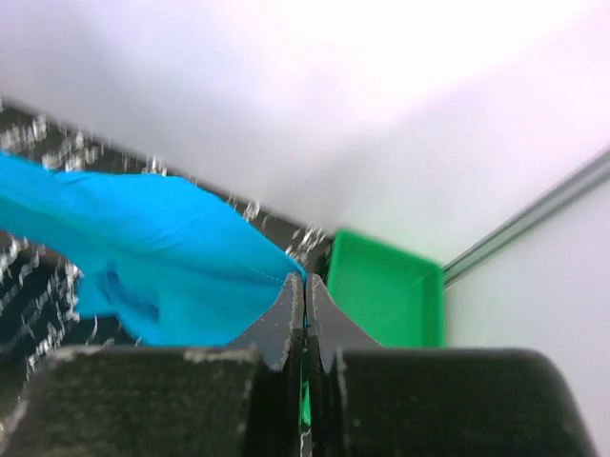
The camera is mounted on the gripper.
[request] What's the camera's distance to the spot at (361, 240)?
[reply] 0.779 meters, roughly.
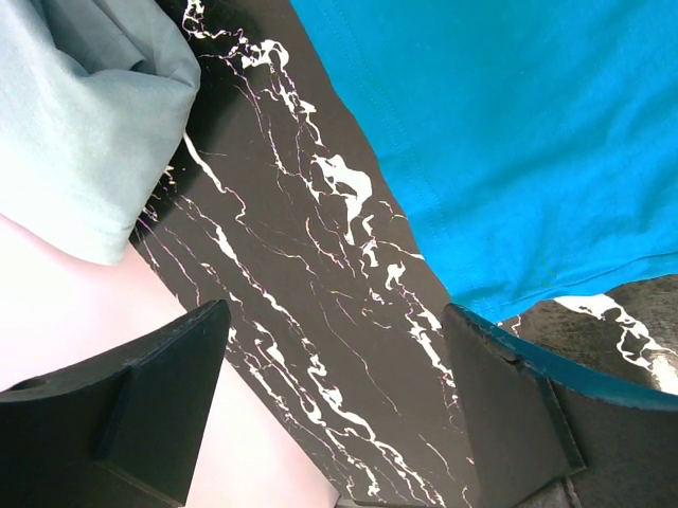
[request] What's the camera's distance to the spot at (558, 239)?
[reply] 0.195 meters, roughly.
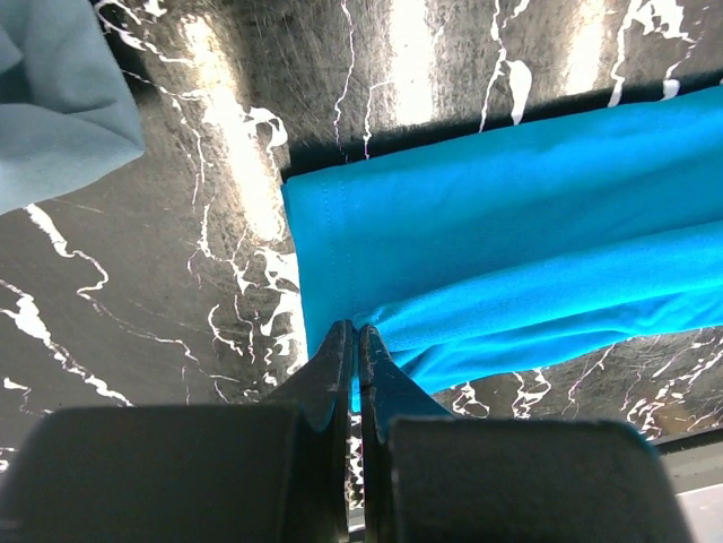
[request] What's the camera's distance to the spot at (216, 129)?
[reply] 0.166 meters, roughly.
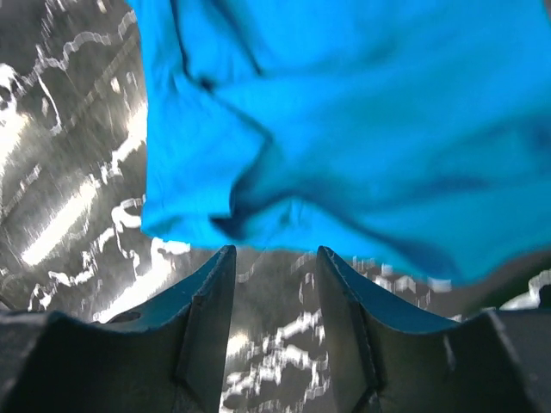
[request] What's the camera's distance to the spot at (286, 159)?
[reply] 0.208 meters, roughly.
